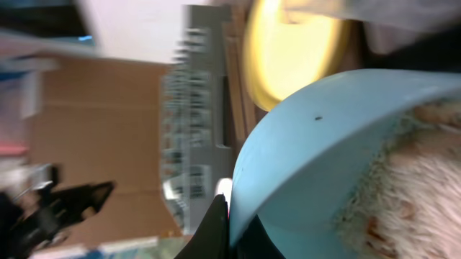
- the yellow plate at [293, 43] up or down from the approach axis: Up.
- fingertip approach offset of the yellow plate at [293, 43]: 9.4 inches.
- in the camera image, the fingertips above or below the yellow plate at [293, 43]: Below.
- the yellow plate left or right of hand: Right.
